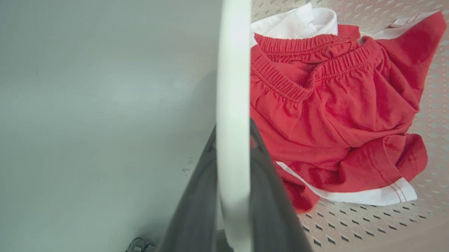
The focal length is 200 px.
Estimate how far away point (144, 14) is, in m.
0.216
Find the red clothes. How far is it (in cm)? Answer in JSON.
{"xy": [330, 107], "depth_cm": 19.1}
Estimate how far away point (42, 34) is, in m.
0.191
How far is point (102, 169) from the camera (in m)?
0.209
